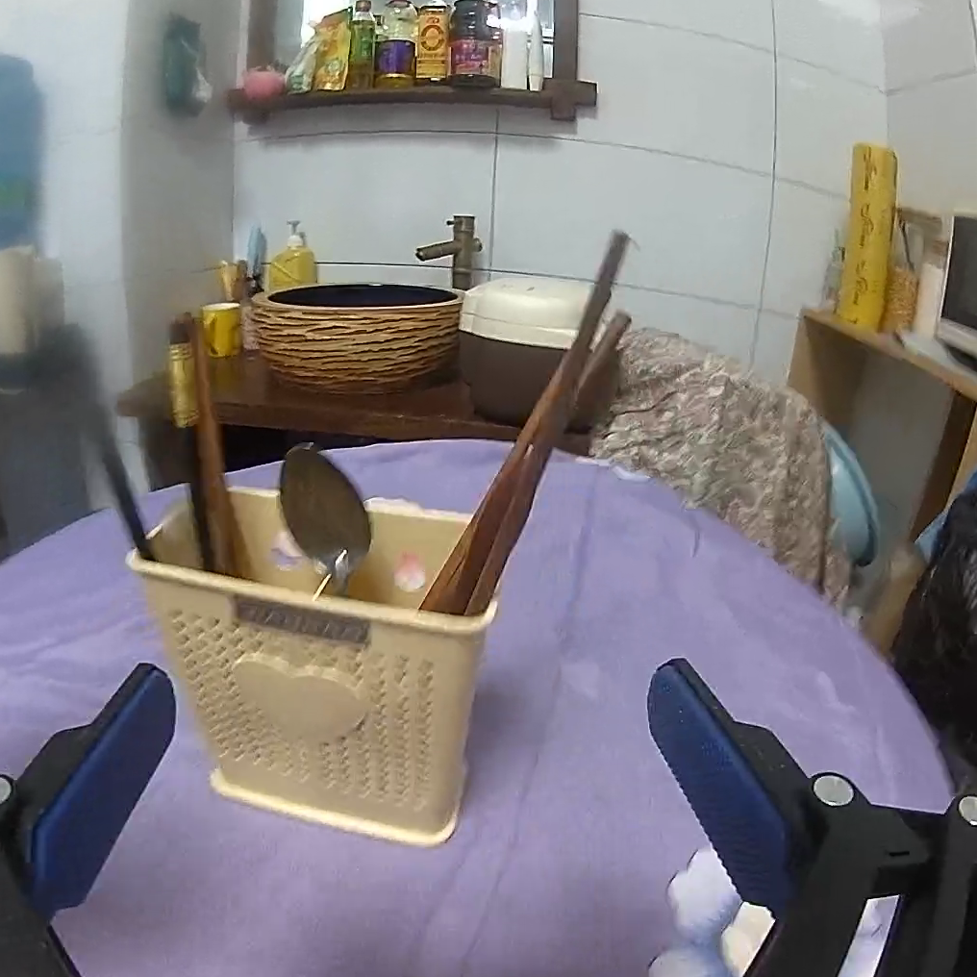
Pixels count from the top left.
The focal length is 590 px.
At full length, the spoon measures close to 0.050 metres.
The breadth of the spoon is about 0.032 metres.
Taking depth into account, the spoon at (326, 523) and the holder at (329, 696) are 0.067 metres apart.
Relative to the camera, the spoon sits at a depth of 0.228 metres.
Along the camera's viewing axis, the holder is 0.218 metres out.
